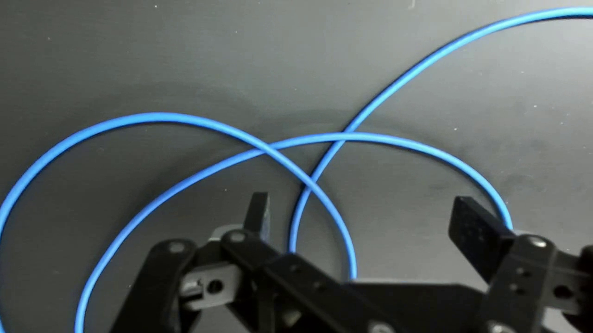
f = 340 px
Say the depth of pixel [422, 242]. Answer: about 28.9 cm
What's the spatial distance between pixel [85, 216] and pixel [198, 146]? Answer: about 10.0 cm
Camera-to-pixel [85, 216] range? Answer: about 25.1 cm
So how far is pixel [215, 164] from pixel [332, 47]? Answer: about 11.8 cm
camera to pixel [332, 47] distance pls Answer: about 23.8 cm
